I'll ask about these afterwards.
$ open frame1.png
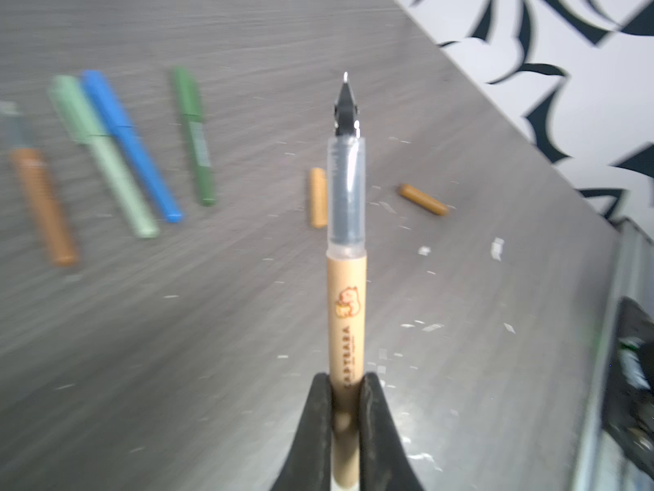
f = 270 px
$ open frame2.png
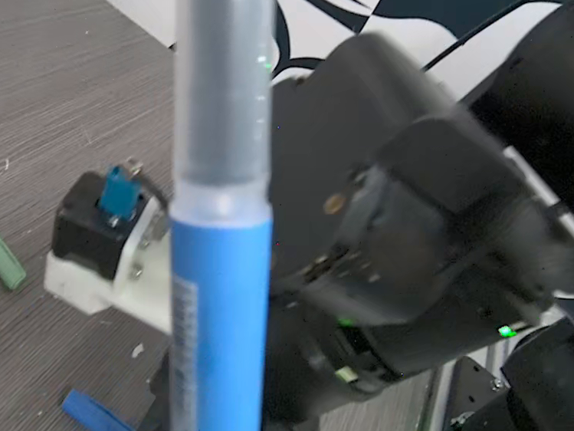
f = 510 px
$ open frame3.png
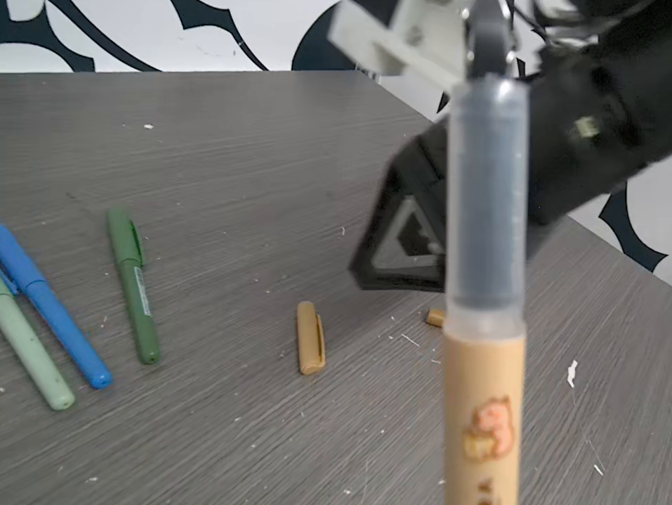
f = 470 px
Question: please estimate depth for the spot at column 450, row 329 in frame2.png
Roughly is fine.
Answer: roughly 18cm

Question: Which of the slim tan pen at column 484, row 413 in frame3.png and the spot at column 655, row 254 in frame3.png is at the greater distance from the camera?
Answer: the spot at column 655, row 254 in frame3.png

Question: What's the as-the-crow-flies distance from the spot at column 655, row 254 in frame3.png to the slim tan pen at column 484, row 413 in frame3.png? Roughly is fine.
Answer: roughly 70cm

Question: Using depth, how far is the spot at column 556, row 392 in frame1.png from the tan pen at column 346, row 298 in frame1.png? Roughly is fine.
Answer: roughly 31cm

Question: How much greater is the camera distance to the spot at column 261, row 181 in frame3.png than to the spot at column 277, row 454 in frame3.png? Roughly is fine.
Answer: roughly 22cm

